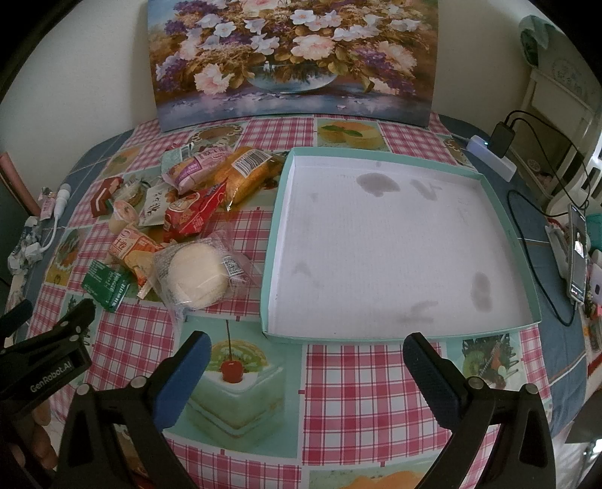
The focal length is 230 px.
What is the depth value of the spot at [428, 367]?

7.6 cm

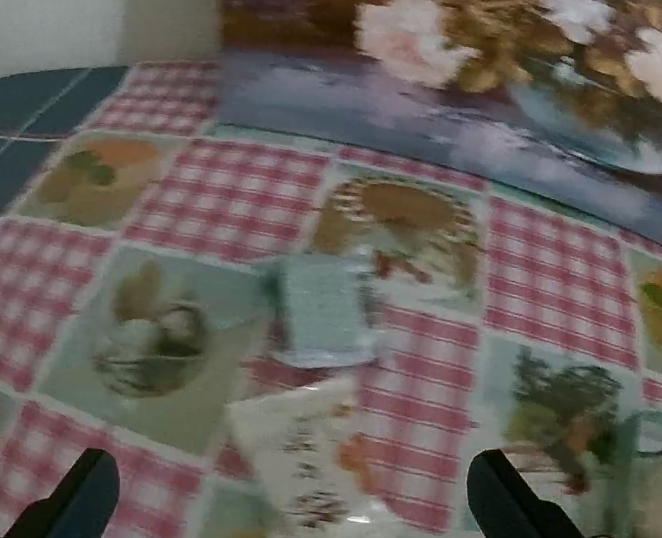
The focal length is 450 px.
What is the depth value of the spot at [470, 11]?

27.4 cm

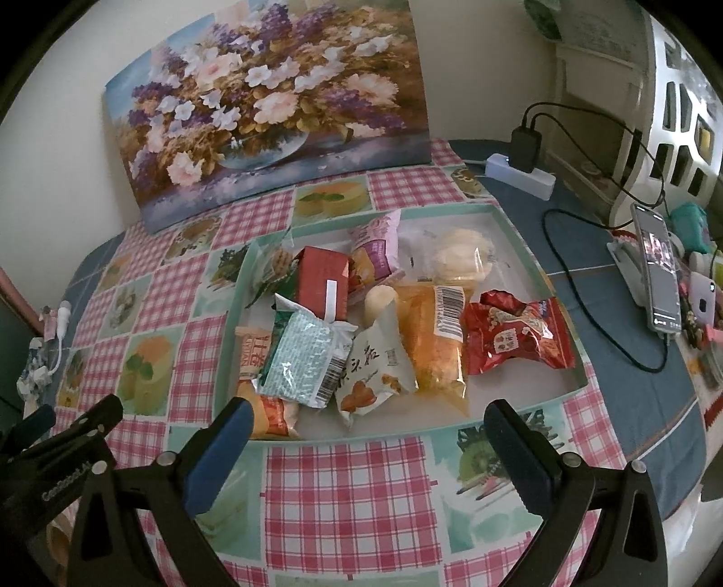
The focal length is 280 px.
What is the depth value of the spot at [505, 533]?

13.0 cm

